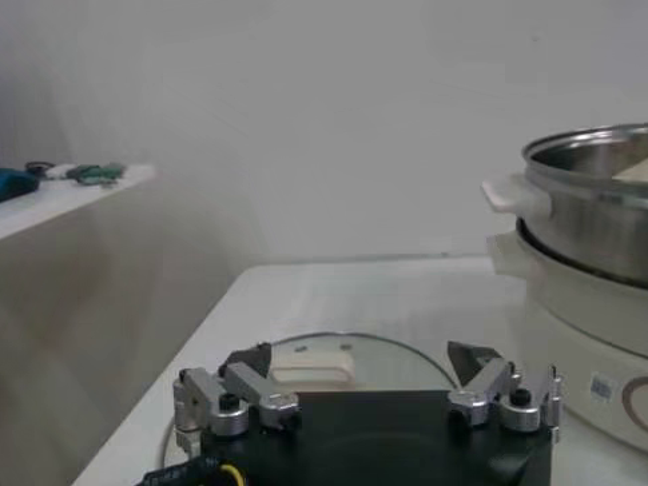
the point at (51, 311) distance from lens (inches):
36.5
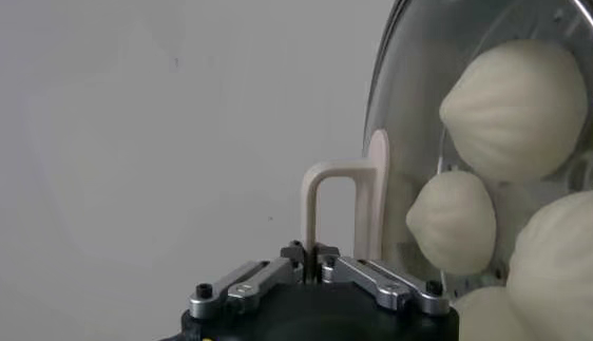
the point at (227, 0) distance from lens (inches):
18.5
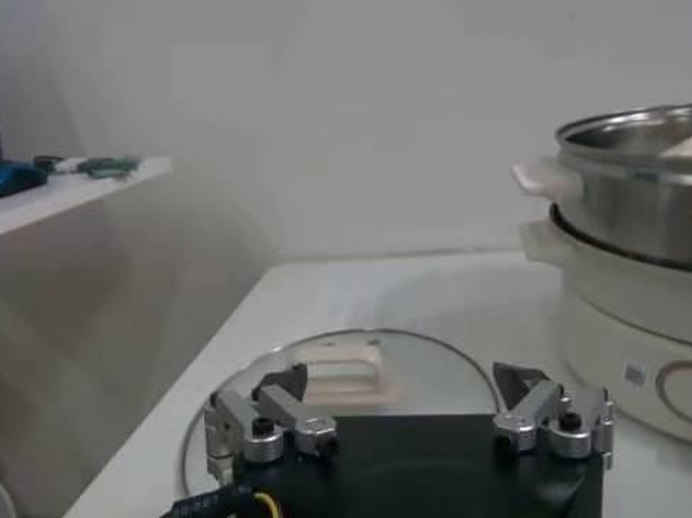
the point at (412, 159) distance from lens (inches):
27.6
